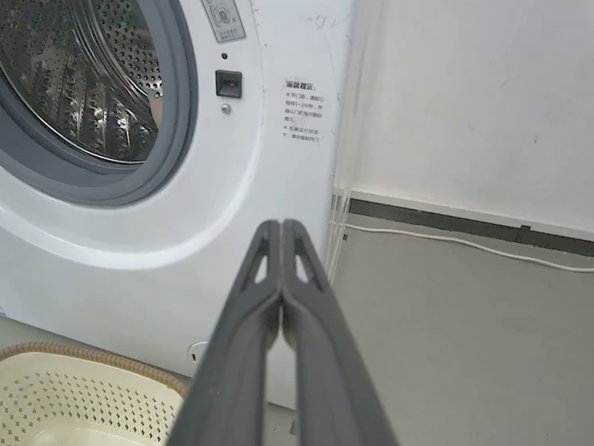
how far away is the spot at pixel (166, 157) from the camera in this shot
Report lengths in centimeters. Round it. Leave out the unit.
Answer:
37
What distance separates the spot at pixel (179, 83) from the camera in centimeters? Round it. Leave out the unit.
Answer:
32
How far is it from the spot at pixel (514, 361) over to the spot at pixel (408, 191) in centimeters? Round it. Leave out the unit.
Answer:
40
